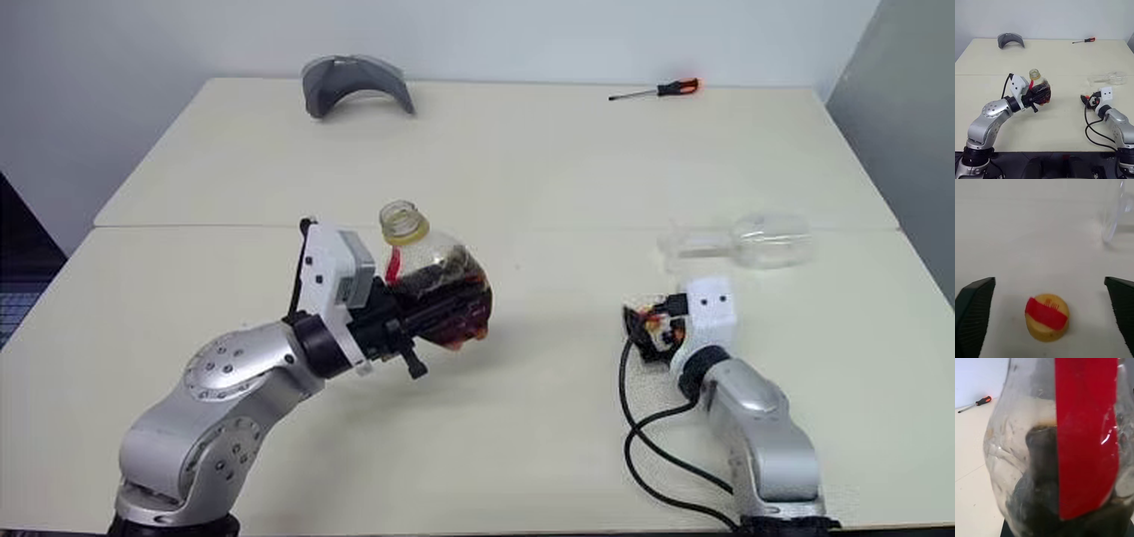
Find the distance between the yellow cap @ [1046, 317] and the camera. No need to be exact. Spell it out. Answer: Eleven centimetres.
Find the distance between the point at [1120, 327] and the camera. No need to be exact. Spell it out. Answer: Nine centimetres.
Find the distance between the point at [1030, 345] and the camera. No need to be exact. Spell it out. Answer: Eleven centimetres.
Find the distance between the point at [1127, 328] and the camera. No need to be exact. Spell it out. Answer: Eight centimetres.
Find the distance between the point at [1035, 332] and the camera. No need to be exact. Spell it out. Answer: Eleven centimetres.
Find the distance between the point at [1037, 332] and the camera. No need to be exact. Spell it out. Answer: Ten centimetres.
